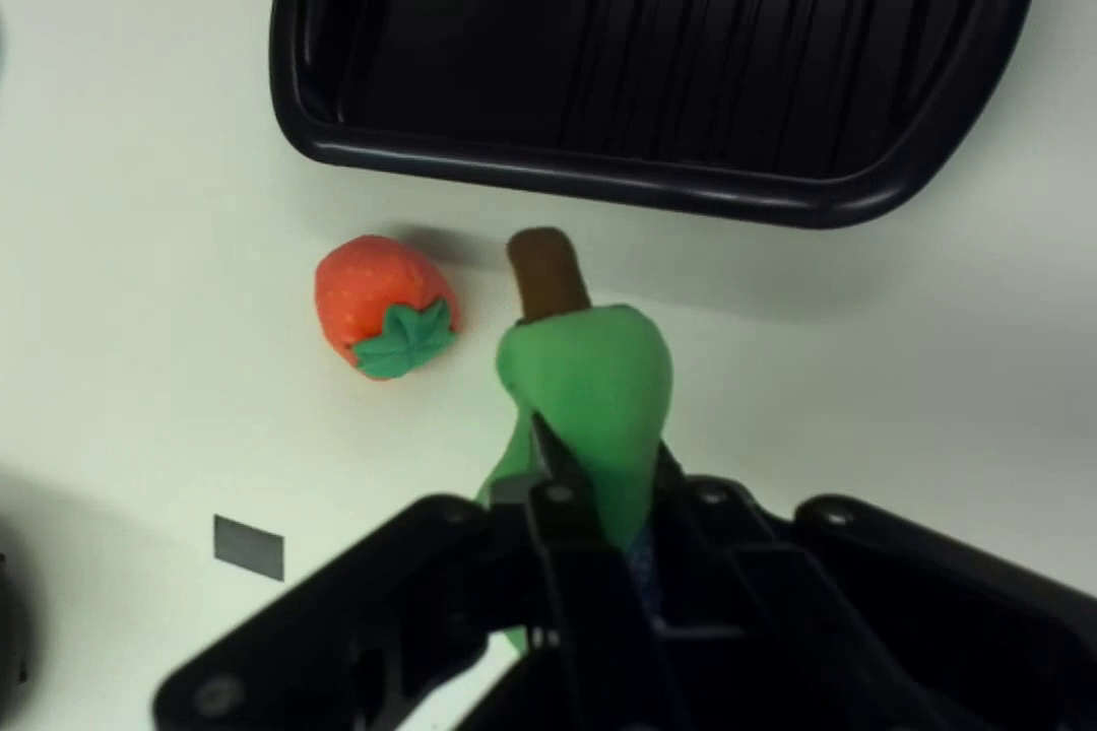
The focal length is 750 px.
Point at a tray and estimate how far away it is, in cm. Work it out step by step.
Position in the image: (569, 178)
Edges: (275, 114), (980, 114)
Span in pixels = 980 − 275 = 705 px
True span ≈ 23.3 cm
Distance = focal length × true span ÷ span in pixels = 750 × 23.3 ÷ 705 = 24.8 cm
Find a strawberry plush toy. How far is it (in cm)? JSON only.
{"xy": [365, 290], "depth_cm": 25.5}
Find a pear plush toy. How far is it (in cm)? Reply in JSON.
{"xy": [594, 375], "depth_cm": 14.2}
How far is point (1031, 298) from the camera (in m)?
0.224
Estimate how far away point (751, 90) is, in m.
0.256
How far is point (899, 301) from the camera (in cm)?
23.6
